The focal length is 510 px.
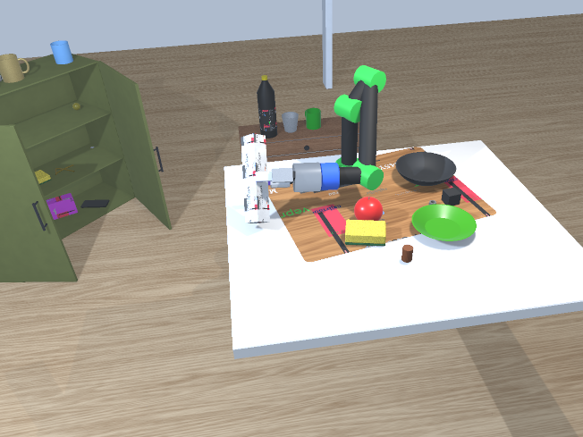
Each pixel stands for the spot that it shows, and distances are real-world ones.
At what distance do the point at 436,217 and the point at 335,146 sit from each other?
1528 millimetres

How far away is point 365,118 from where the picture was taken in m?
1.22

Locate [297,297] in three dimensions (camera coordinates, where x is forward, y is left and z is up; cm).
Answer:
(99.8, -1.2, -15.5)

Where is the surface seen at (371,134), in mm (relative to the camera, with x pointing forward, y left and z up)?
(1206, -190, 200)

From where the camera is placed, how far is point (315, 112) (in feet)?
8.88

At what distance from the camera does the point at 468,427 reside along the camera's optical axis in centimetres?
170.5

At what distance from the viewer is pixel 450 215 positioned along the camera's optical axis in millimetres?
1178

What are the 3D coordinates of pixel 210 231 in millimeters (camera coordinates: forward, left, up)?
(2683, 424, -70)

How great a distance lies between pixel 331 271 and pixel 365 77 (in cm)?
49.7

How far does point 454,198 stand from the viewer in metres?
1.21

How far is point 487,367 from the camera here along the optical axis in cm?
189.8

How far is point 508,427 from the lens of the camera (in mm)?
1697

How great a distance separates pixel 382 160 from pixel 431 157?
0.14 meters

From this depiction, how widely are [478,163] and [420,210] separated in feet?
1.05

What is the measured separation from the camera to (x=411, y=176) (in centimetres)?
133.6

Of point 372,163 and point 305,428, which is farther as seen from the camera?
point 305,428

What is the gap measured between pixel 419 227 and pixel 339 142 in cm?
156.5

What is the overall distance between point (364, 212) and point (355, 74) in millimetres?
361

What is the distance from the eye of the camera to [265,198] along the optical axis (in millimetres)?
1166
